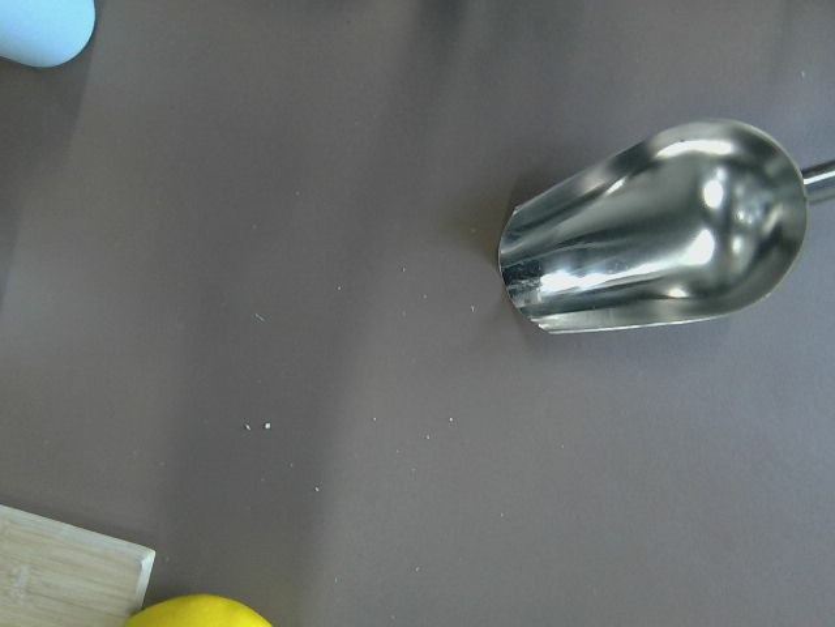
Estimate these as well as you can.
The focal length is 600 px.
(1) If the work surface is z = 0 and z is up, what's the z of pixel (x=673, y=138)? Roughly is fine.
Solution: Its height is 38 millimetres.
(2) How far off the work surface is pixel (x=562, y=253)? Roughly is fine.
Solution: It's 19 millimetres up.
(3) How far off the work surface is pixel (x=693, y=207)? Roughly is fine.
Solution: It's 29 millimetres up.
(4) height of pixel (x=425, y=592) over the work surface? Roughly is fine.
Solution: Its height is 0 millimetres.
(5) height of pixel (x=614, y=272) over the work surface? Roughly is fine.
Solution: Its height is 22 millimetres.
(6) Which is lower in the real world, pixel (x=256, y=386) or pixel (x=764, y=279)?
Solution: Pixel (x=256, y=386) is lower.
